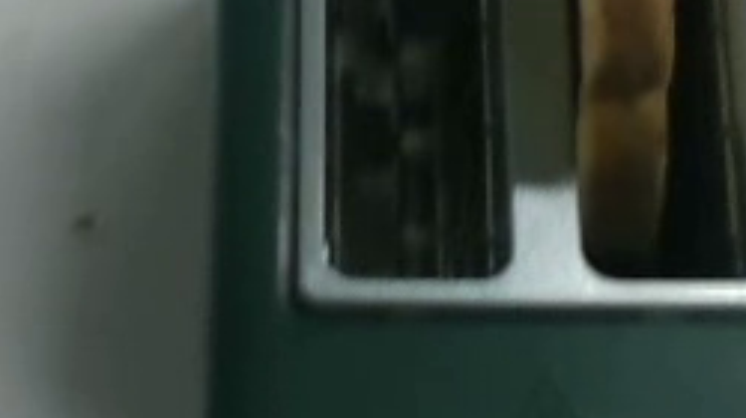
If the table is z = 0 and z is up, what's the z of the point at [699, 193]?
roughly 13.3 cm
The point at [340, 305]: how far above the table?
roughly 15.9 cm
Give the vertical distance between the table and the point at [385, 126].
roughly 7.5 cm
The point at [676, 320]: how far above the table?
roughly 15.9 cm
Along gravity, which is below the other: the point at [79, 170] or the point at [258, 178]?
the point at [79, 170]
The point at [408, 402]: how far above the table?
roughly 15.8 cm
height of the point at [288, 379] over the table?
roughly 15.7 cm
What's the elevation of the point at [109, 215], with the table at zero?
roughly 0.0 cm
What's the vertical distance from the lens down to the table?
roughly 46.7 cm
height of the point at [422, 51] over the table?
roughly 7.6 cm
